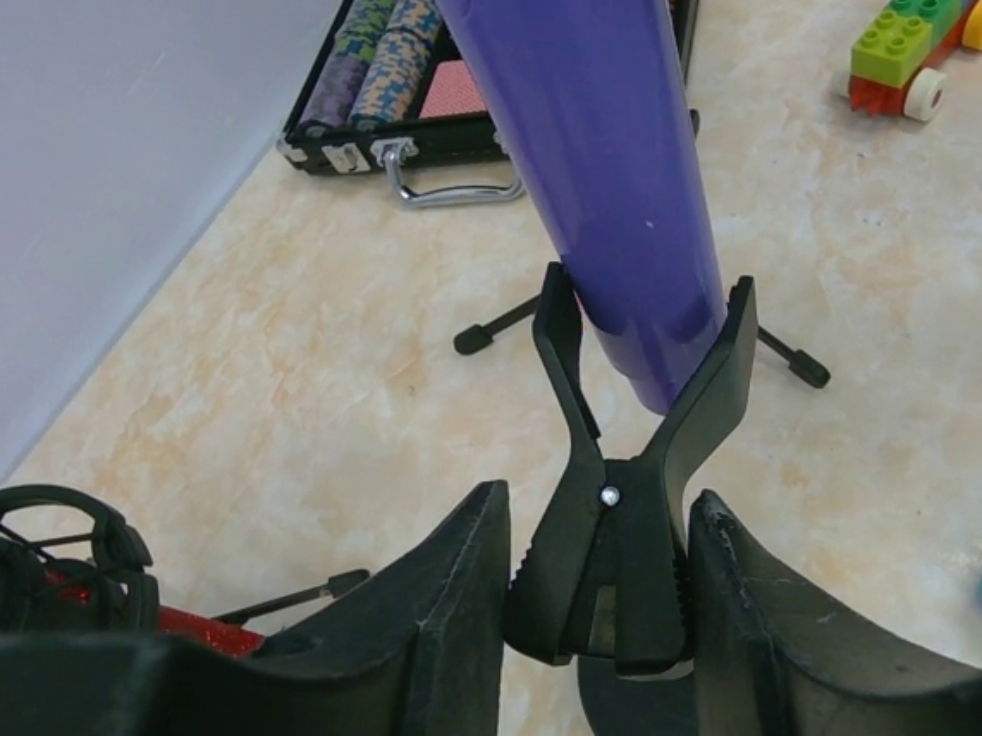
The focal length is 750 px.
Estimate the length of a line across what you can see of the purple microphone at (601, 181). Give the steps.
True span ≈ 3.1 cm
Opposite edges: (540, 211), (693, 138)
Span in pixels = sqrt((693 - 540)^2 + (211 - 138)^2) = 170 px
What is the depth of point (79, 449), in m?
0.515
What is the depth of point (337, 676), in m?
0.054
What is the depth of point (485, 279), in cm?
47.8
